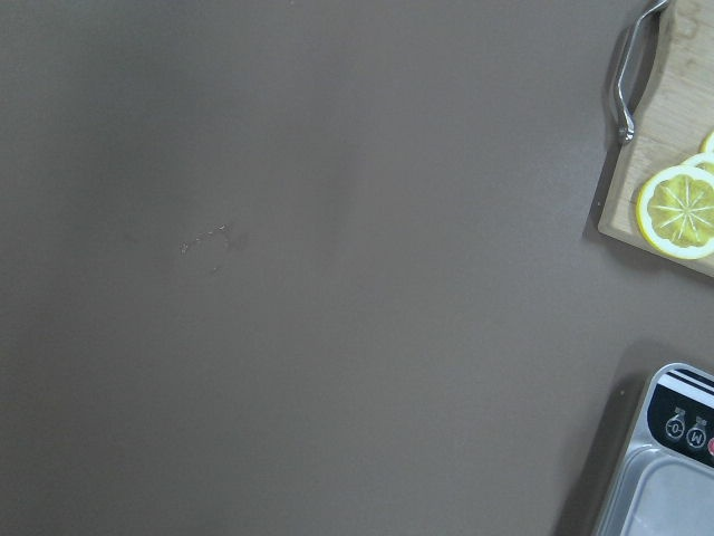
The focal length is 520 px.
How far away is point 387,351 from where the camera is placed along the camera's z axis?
318mm

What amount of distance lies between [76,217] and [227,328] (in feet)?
0.37

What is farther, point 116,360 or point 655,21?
point 655,21

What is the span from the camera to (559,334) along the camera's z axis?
0.33 meters

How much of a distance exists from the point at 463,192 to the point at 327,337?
0.413 ft

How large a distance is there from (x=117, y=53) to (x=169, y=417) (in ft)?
0.73

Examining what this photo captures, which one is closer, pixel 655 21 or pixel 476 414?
pixel 476 414

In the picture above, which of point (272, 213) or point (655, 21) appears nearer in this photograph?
point (272, 213)

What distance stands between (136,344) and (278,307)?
85mm

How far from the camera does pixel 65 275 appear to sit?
0.30m

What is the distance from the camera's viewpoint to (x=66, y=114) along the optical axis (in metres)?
0.31

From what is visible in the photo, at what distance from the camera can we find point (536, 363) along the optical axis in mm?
325

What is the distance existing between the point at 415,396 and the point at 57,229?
9.30 inches

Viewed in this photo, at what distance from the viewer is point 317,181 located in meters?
0.32

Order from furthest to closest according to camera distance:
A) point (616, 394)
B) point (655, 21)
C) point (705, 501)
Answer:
point (655, 21)
point (616, 394)
point (705, 501)

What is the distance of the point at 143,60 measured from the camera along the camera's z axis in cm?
32.1

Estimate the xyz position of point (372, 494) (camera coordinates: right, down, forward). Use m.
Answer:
(0.009, 0.133, 0.309)

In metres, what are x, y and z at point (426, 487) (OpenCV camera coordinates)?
(0.042, 0.130, 0.312)

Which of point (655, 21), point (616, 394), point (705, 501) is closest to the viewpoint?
point (705, 501)

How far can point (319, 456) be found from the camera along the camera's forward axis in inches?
12.14

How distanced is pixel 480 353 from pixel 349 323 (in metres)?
0.08

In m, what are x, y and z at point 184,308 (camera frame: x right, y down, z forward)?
(-0.103, 0.022, 0.310)

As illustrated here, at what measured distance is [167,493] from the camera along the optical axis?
299mm
